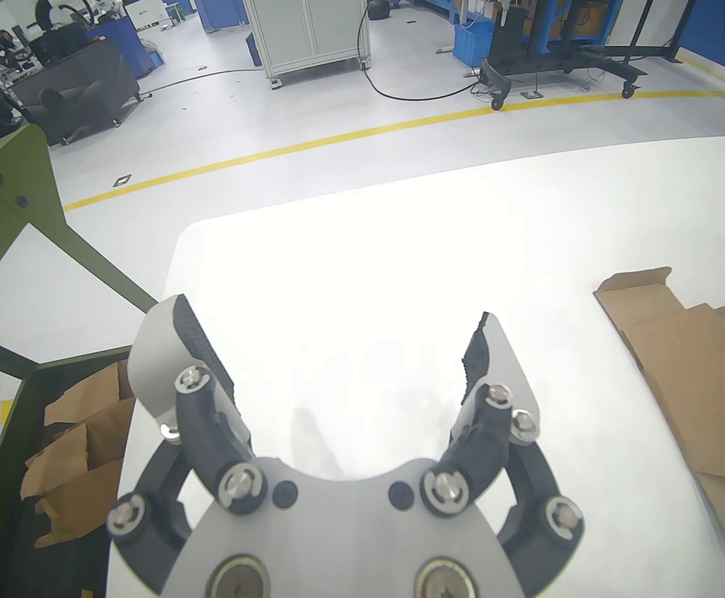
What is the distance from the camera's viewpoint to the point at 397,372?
9.12 inches

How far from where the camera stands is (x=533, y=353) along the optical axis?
0.746 ft

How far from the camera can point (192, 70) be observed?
3.081m

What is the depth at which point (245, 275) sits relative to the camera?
0.308m

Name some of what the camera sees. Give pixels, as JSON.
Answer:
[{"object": "carton", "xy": [669, 351]}]

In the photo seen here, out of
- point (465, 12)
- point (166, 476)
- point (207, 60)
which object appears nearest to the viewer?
point (166, 476)

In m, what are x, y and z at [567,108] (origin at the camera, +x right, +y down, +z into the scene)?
(1.408, -1.244, 1.596)

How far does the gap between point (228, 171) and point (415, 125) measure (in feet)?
3.922

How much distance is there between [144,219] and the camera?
4.812ft

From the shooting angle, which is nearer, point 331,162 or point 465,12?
point 331,162

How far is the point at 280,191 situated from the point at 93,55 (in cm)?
262.8

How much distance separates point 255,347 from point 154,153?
8.050 ft

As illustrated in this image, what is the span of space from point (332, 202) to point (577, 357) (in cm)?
31.4

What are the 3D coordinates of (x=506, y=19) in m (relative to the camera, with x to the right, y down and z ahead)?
(0.975, -1.739, 1.491)

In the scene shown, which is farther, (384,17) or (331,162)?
(384,17)

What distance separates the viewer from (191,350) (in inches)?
3.34

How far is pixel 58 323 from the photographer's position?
1.122m

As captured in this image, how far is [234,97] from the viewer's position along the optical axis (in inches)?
93.21
